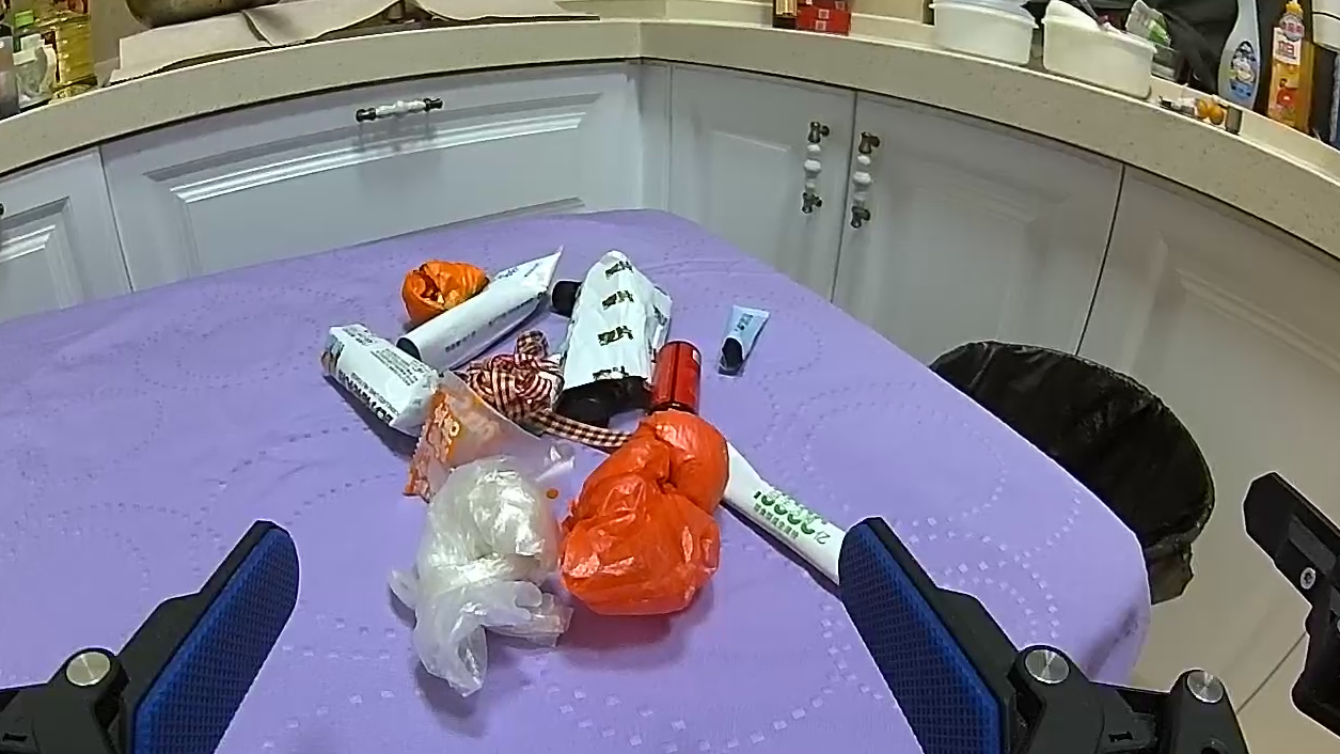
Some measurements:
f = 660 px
Any idea how wide the orange plastic bag at (642, 543) is? [millimeters]
Answer:
49 mm.
